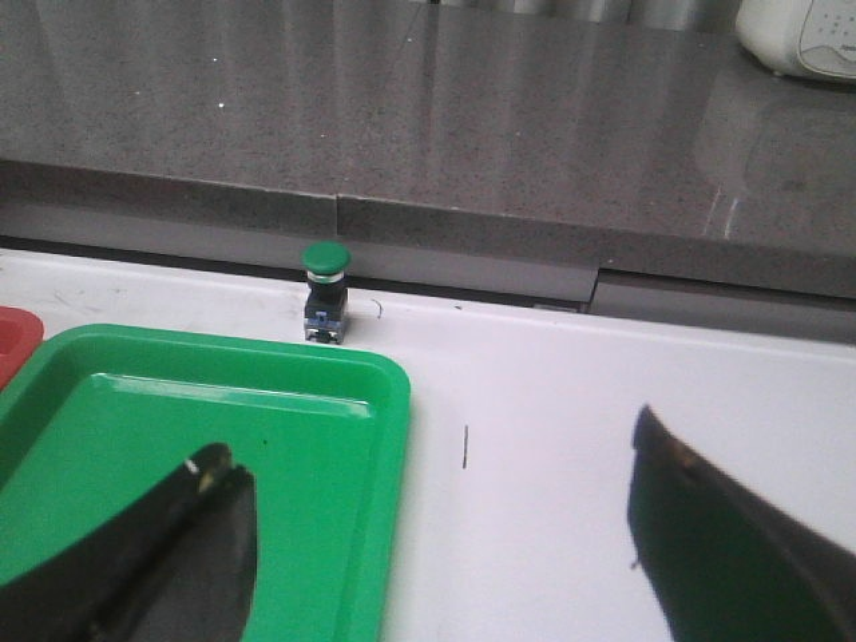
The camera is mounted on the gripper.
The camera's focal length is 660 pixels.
- Sideways move to line up with the green tray at (111, 404), please.
- Left 0.223 m.
- Sideways move to line up with the green button at (328, 257), please.
- Left 0.079 m.
- what depth is the green tray at (111, 404) at
- 0.463 m.
- How far forward until the jaws are level with the green button at (328, 257)?
- 0.383 m.
